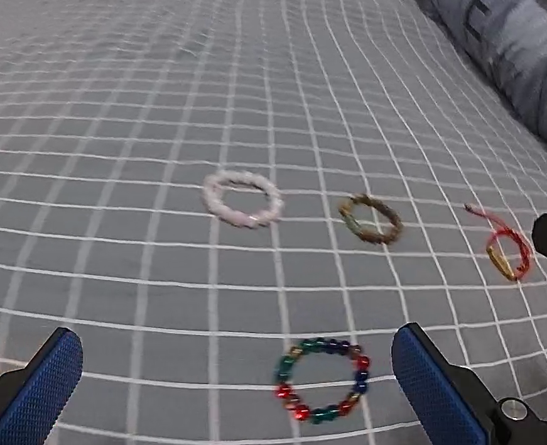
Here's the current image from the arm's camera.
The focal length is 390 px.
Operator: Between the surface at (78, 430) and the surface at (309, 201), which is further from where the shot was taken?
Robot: the surface at (309, 201)
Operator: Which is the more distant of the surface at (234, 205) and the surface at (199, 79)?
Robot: the surface at (199, 79)
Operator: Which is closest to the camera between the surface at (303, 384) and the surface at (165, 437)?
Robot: the surface at (165, 437)
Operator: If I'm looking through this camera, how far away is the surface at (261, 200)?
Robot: 34.9 cm
